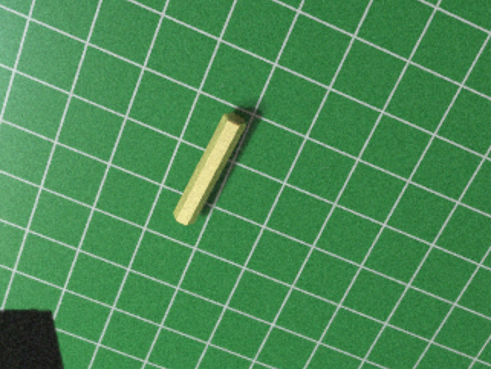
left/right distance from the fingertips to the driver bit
About 43 millimeters left, I think.
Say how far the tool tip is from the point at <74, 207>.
Roughly 173 millimeters.
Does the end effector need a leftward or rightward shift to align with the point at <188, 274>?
That's left.
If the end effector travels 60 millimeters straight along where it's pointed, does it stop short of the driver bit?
Yep
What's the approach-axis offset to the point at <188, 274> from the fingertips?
Estimated 136 millimeters.
